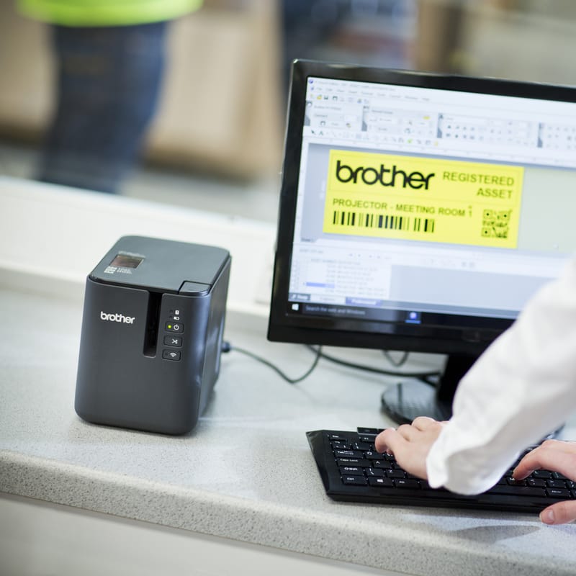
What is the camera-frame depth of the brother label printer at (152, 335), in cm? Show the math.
Edges: (163, 238), (140, 431)
True size across the line of sight ≈ 18.9 cm
Apparent size = √((163 − 140)² + (431 − 238)²) = 194 px
Focal length ≈ 2070 px
Depth = focal length × true size / apparent size = 2070 × 18.9 / 194 = 201.7 cm
